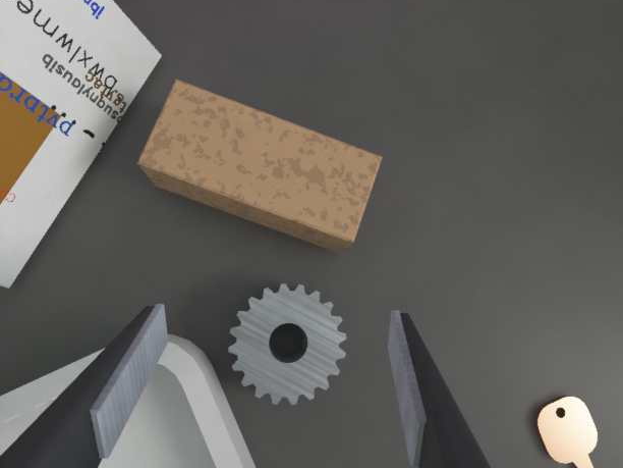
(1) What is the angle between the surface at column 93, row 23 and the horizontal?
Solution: 62°.
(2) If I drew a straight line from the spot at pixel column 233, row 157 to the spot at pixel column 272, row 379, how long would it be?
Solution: 7.4 cm.
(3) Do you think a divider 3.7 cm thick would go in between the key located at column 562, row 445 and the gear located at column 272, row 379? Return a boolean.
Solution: True
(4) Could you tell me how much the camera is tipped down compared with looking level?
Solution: 79°.
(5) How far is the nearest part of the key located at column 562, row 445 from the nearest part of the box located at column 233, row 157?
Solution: 9.7 cm.
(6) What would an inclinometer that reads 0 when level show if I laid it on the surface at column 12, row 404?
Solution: 0°.
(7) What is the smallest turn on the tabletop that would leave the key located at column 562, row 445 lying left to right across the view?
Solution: 70°.
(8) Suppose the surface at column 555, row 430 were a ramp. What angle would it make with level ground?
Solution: 0°.
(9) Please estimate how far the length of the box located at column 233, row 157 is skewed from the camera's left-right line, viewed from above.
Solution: 20°.
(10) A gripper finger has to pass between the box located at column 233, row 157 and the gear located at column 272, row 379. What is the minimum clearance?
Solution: 1.8 cm.
